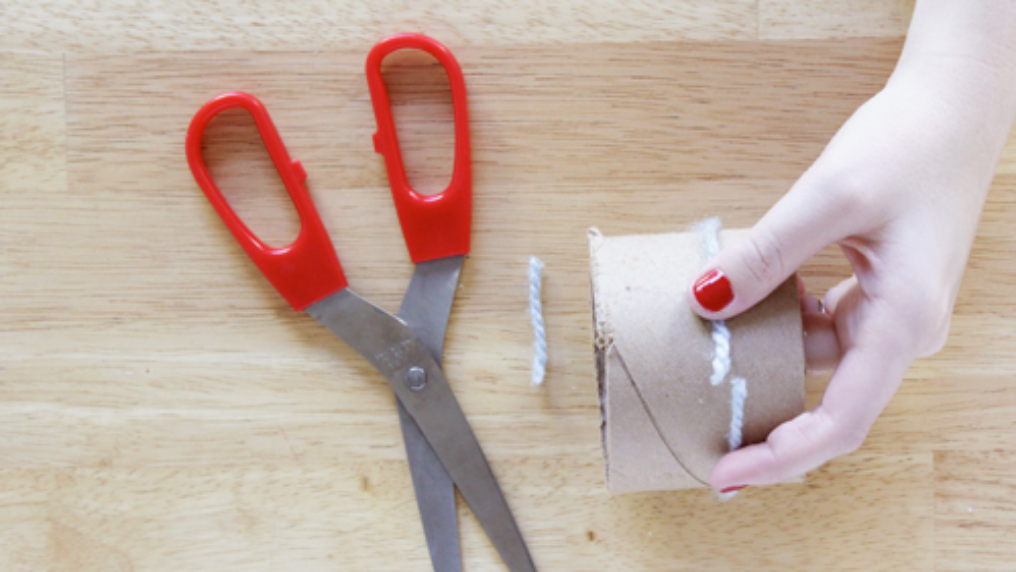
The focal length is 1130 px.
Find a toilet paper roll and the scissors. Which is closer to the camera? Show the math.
Toilet paper roll: pixel (681, 363), depth ≈ 32.5 cm
Scissors: pixel (396, 334), depth ≈ 37.1 cm
Compare the depths: 32.5 < 37.1
Answer: toilet paper roll
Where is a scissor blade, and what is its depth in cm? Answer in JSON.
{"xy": [420, 456], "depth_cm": 37.7}
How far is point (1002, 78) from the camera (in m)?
0.337
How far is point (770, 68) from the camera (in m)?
0.381
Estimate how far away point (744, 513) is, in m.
0.388
